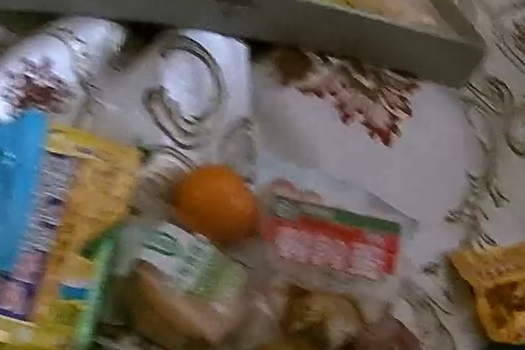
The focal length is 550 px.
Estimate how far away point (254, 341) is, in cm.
19.7
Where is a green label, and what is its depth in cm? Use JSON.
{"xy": [184, 286], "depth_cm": 19.8}
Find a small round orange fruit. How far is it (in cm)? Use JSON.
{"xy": [218, 203], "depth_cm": 23.0}
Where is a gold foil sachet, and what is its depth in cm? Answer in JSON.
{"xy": [519, 301], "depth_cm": 24.0}
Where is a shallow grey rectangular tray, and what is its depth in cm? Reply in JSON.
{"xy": [177, 3], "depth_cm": 26.8}
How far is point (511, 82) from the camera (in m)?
0.34
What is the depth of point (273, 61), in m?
0.30
